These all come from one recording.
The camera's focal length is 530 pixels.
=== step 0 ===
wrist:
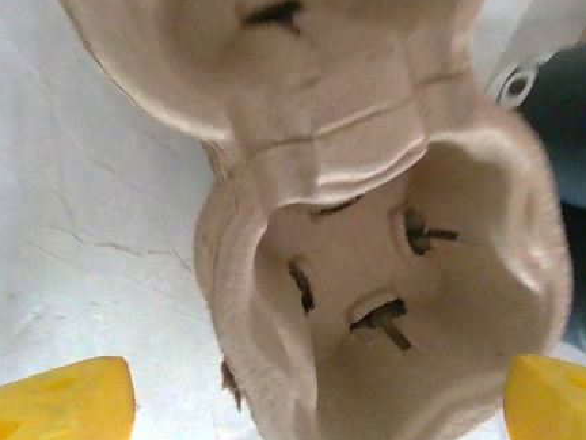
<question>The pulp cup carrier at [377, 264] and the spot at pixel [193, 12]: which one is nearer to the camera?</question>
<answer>spot at pixel [193, 12]</answer>
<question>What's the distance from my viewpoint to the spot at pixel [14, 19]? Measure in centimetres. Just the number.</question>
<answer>17.1</answer>
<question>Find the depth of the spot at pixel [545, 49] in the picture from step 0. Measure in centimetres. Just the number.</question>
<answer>26.0</answer>
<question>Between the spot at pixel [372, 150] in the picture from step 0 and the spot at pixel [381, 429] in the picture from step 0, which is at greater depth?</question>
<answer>spot at pixel [381, 429] in the picture from step 0</answer>
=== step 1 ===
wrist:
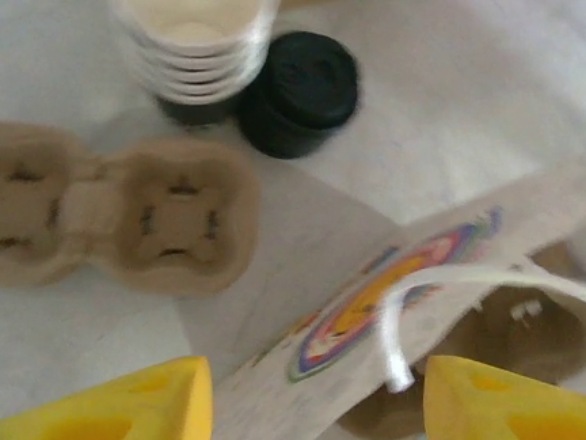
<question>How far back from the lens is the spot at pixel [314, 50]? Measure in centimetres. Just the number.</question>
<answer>40.0</answer>
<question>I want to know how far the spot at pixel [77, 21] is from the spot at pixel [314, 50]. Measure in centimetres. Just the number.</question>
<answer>20.4</answer>
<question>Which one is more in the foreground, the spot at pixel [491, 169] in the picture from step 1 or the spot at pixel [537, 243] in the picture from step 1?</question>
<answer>spot at pixel [537, 243] in the picture from step 1</answer>
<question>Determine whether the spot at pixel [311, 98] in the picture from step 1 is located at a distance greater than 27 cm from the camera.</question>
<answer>Yes.</answer>
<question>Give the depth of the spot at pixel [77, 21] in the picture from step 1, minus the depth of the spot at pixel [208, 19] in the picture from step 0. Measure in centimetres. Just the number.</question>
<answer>28.8</answer>
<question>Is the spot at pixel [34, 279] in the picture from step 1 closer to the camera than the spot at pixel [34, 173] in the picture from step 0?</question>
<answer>No.</answer>
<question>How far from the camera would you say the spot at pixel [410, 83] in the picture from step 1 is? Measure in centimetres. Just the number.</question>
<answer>48.3</answer>
